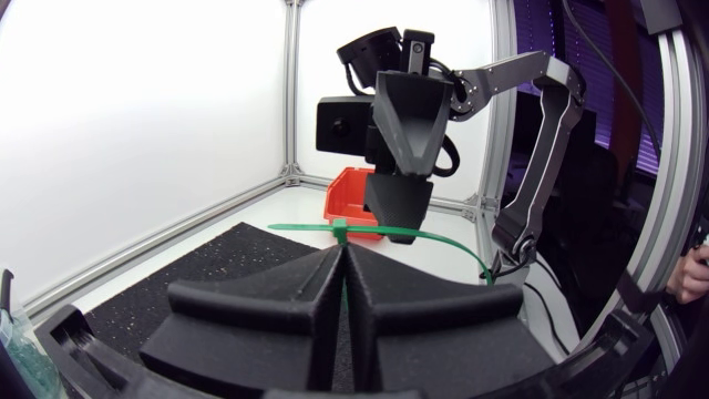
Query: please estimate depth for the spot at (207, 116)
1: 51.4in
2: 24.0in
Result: 2
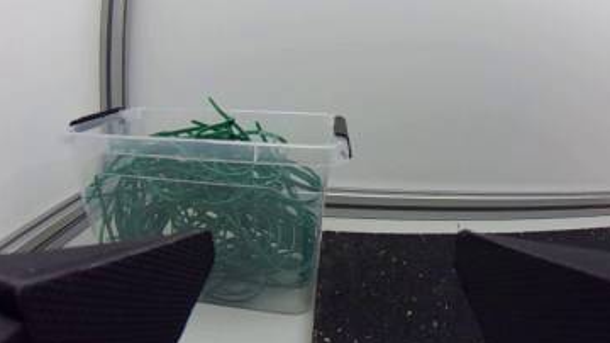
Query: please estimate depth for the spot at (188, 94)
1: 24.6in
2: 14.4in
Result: 1
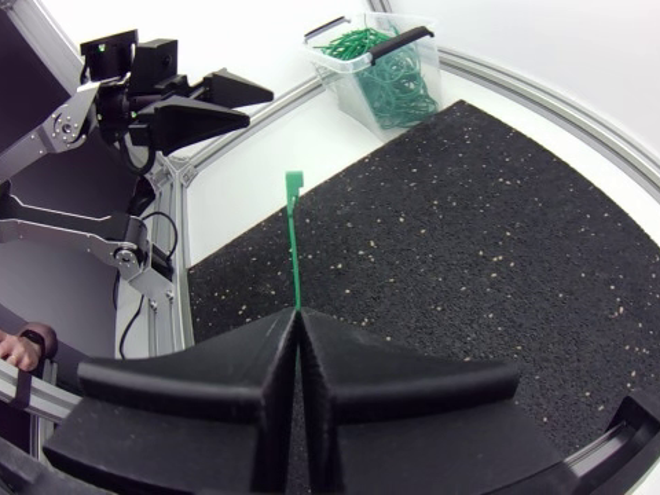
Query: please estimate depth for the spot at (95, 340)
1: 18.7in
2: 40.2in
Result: 2
